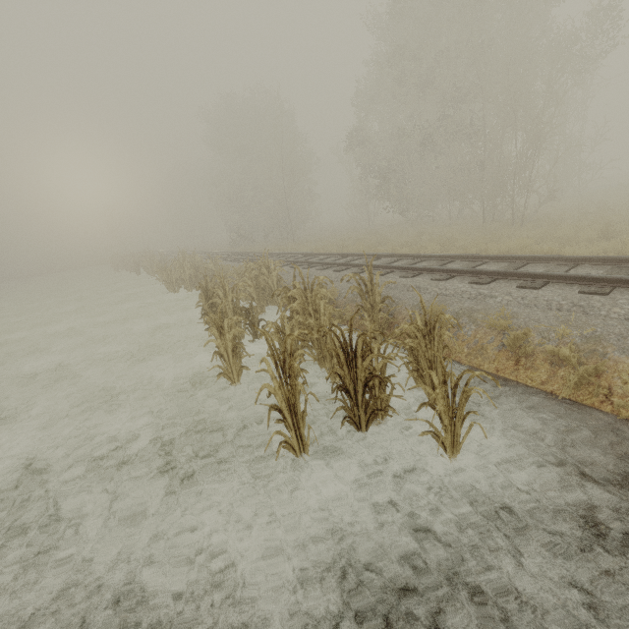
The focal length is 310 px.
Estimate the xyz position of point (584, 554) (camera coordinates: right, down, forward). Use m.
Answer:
(2.21, 1.97, 2.57)

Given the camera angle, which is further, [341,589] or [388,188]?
[388,188]

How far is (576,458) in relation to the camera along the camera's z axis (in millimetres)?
3359

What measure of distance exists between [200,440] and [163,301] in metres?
12.8

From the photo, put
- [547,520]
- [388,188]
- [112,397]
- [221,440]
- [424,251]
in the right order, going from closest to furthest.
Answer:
[547,520] < [221,440] < [112,397] < [424,251] < [388,188]

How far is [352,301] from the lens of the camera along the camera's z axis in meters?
8.33

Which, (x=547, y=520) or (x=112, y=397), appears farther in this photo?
(x=112, y=397)

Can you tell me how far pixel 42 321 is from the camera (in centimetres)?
1609

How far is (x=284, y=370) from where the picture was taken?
3643 mm

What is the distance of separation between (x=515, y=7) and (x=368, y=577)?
2490 cm

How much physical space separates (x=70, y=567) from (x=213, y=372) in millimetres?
4106

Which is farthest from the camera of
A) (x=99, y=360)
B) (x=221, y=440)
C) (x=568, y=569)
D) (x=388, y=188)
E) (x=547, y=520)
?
(x=388, y=188)

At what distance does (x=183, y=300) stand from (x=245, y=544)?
1382cm

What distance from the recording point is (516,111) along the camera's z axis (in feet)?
47.7

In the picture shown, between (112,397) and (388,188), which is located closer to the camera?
(112,397)

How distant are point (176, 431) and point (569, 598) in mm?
5053

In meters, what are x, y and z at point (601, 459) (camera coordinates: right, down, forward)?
(3.01, 1.52, 3.29)

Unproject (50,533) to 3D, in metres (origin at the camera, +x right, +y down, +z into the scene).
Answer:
(-3.07, 2.54, 3.66)

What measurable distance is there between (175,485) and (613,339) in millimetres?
6184

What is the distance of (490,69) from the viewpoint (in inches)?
672

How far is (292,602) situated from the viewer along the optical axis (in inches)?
103

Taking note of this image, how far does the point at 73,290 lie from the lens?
27078 mm

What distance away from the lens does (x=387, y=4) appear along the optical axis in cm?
2173
